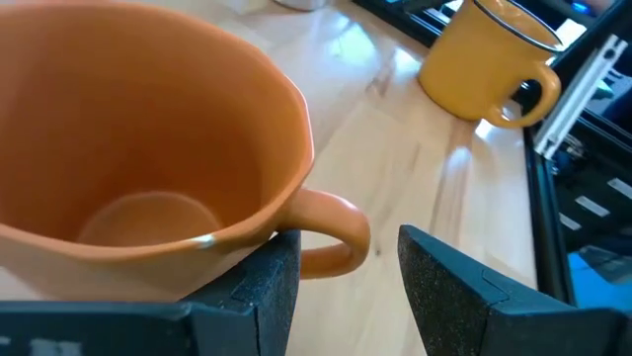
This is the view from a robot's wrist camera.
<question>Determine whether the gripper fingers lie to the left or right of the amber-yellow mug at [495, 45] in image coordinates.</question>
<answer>Left.</answer>
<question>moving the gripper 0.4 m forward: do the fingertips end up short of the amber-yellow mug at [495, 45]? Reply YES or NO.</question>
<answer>NO.</answer>
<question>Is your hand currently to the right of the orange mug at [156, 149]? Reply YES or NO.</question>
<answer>YES.</answer>
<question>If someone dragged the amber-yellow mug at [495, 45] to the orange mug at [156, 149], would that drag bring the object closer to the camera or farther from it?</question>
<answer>Closer.</answer>
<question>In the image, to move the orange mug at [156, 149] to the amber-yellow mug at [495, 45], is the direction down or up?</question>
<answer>Up.</answer>
